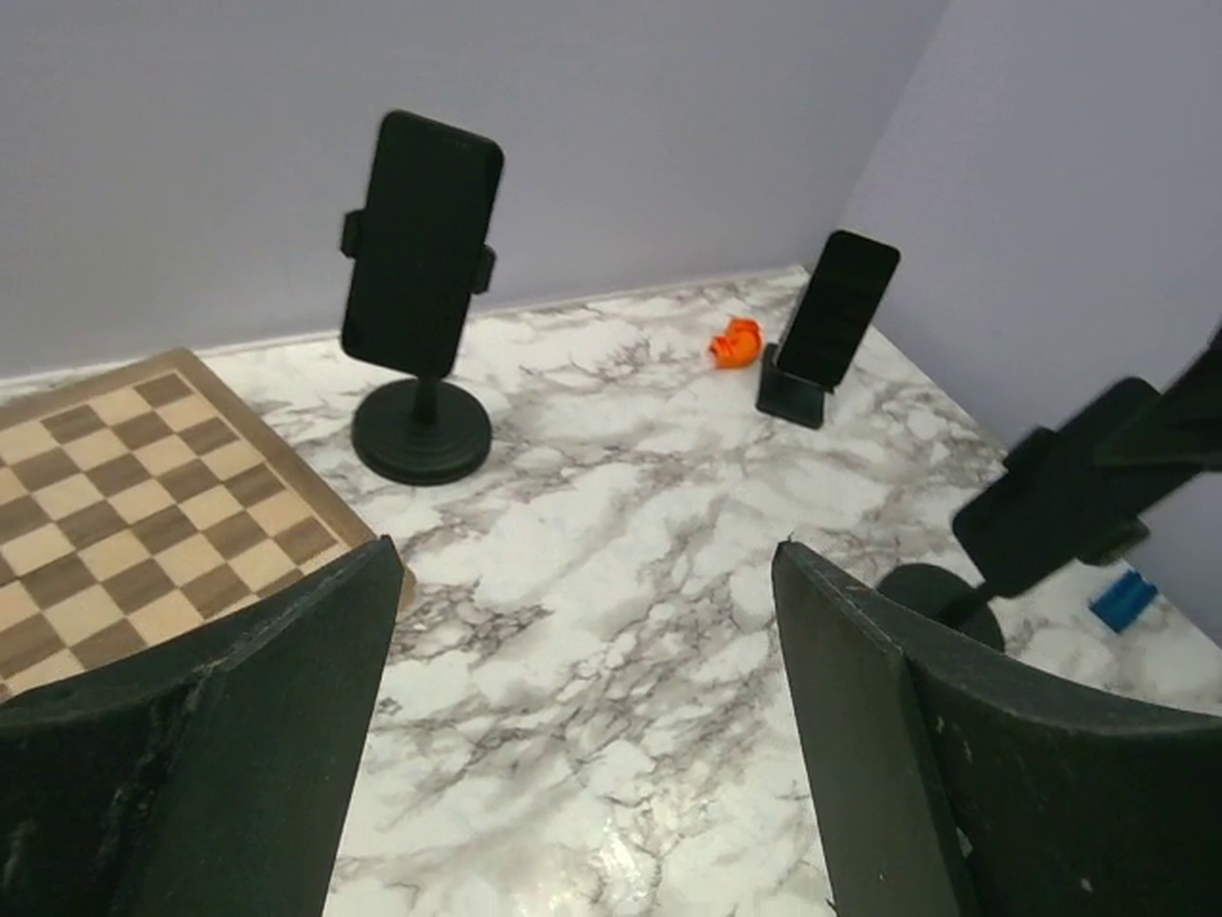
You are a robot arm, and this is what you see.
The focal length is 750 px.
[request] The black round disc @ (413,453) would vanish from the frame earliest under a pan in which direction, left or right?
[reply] right
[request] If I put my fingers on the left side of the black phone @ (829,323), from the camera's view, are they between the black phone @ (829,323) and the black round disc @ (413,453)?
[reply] yes
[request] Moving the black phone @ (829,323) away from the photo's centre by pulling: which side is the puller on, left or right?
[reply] right
